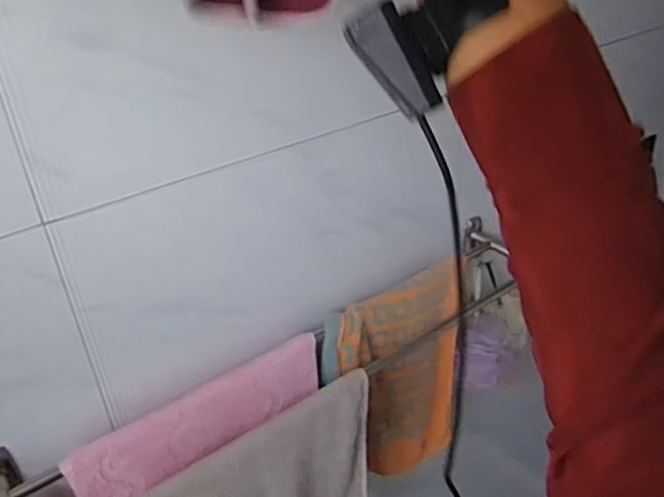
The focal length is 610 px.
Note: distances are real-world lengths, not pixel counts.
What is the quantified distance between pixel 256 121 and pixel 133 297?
255 mm

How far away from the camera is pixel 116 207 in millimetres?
661

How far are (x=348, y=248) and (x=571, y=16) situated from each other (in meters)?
0.556

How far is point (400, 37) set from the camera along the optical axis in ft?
1.141

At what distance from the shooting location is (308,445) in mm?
789

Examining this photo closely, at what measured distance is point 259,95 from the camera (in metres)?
0.668

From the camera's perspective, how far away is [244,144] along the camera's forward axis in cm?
69.0

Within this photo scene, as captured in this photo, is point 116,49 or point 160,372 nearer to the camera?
point 116,49

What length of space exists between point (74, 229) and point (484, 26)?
1.561ft

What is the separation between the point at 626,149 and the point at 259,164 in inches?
19.74

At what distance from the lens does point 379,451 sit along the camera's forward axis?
100.5cm

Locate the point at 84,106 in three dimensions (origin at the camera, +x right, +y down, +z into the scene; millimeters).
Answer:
(-241, -139, 594)

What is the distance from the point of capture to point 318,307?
88.3 centimetres

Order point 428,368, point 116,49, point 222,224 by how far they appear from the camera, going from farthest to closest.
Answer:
point 428,368
point 222,224
point 116,49

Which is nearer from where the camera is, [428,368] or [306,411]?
[306,411]

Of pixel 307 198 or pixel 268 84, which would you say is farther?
pixel 307 198

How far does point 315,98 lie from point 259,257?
0.779 ft

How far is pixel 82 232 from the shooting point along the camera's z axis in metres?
0.643

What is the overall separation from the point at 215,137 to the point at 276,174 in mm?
118

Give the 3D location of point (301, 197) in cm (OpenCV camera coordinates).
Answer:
(-4.0, -6.7, 80.4)

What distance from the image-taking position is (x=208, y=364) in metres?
0.826

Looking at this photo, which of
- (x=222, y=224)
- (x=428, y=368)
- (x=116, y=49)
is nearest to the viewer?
(x=116, y=49)

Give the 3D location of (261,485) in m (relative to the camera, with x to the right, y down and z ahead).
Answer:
(-0.087, 0.293, 0.755)
